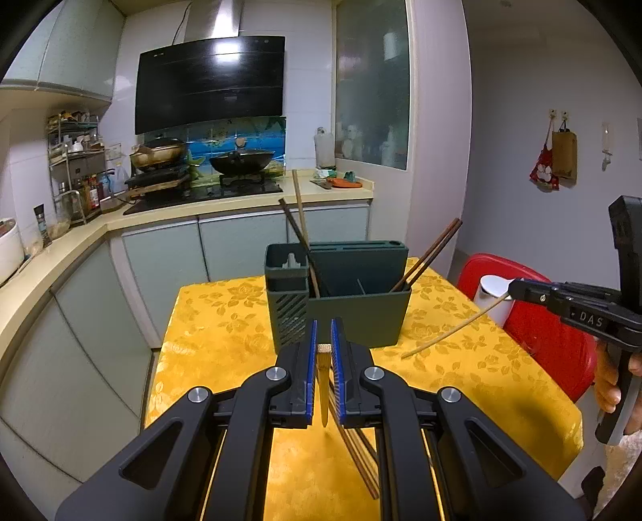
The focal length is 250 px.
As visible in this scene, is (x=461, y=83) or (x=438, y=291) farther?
(x=461, y=83)

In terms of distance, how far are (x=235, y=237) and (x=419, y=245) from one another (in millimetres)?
745

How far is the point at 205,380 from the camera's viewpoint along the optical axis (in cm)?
32.0

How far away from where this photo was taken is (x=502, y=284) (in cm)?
61.1

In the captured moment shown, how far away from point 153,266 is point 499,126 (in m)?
2.582

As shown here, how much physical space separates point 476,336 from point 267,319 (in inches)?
16.30

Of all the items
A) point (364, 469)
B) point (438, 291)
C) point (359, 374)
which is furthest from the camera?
point (438, 291)

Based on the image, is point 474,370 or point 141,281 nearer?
point 474,370

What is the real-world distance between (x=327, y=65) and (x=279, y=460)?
70.26 inches

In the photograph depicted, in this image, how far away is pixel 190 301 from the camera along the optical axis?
49.6cm

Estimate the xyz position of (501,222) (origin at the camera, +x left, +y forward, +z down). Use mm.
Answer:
(-1563, 1701, -378)

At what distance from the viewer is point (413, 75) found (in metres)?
0.625

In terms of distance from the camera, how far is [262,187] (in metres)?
1.089

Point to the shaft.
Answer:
[323,395]

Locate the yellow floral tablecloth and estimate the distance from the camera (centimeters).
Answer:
(225, 321), 44.7 centimeters

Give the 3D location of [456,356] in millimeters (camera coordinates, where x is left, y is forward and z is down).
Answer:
(-237, 366, 159)

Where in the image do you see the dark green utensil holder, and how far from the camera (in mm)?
[353, 317], 354 mm

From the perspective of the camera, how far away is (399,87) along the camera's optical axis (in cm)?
72.0

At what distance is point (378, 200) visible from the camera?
3.399 ft

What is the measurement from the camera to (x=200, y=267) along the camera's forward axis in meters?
0.971
